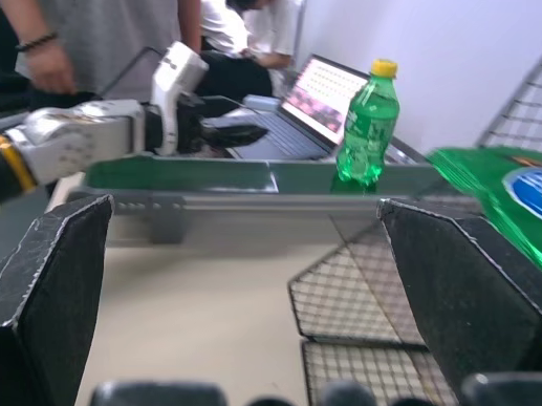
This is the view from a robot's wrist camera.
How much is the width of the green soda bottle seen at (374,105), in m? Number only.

0.055

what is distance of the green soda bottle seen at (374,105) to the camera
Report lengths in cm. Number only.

49.6

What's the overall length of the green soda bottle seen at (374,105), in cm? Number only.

15.4

